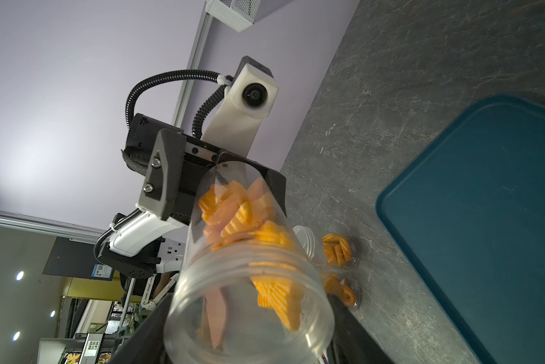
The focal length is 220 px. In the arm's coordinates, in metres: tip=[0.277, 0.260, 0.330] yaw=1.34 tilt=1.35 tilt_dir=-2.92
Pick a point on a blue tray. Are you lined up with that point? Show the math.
Blue tray: at (464, 210)
Where the gripper would land if lowered vertically: (532, 334)
Error right in the picture ≈ 0.004 m
Error up in the picture ≈ 0.129 m
Picture right, in the arm's axes = (cos(yaw), sin(yaw)) = (cos(1.34), sin(1.34)) = (0.229, 0.973)
Picture up, in the arm's axes = (-sin(yaw), cos(yaw)) = (-0.973, 0.229)
Move = error right × picture right + error up × picture up = 0.004 × (0.229, 0.973) + 0.129 × (-0.973, 0.229) = (-0.125, 0.033) m
New position = tip + move = (0.277, 0.260) + (-0.125, 0.033) = (0.152, 0.293) m
Length of the move = √((-0.125)² + 0.033²) = 0.129 m
Lined up (within 0.02 m)? 0.129 ≥ 0.02, so no
